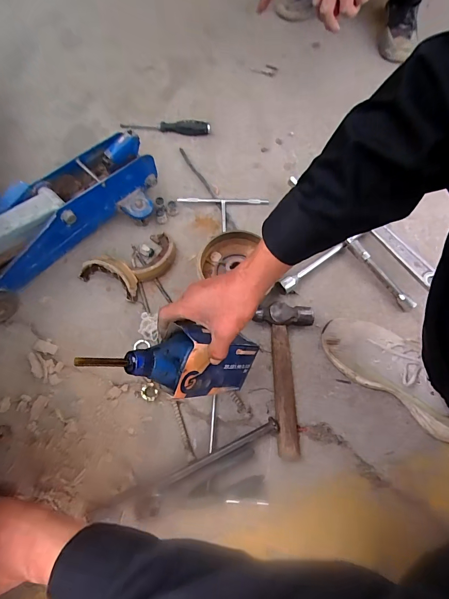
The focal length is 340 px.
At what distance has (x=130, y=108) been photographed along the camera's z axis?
814 millimetres

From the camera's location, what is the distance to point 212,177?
2.387 ft

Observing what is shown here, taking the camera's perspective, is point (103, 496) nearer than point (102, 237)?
Yes

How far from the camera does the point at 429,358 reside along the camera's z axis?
17.97 inches

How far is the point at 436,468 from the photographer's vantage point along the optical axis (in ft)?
1.714

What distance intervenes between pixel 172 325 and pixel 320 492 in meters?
0.346

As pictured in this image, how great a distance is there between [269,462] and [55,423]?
0.342 m

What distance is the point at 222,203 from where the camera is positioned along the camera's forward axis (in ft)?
2.305

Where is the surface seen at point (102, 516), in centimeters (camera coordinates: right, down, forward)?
(-17.5, 31.2, 48.3)

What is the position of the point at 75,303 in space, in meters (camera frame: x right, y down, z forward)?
(-0.272, 0.008, 0.611)

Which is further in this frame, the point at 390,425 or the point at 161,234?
the point at 161,234

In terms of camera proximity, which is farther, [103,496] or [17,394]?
[17,394]

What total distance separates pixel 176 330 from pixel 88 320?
25.2cm

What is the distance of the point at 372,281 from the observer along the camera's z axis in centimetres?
65.9

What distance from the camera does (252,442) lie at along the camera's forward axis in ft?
1.729

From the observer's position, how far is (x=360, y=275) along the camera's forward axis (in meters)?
0.665

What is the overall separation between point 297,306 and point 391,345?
6.35 inches

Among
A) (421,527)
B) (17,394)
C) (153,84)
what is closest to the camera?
(421,527)

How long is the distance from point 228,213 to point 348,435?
0.473 m

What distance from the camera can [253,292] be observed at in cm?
36.4

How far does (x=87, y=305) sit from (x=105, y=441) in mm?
237

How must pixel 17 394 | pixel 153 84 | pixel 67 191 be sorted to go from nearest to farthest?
pixel 17 394 < pixel 67 191 < pixel 153 84

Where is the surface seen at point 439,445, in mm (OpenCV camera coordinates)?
(342, 232, 533)
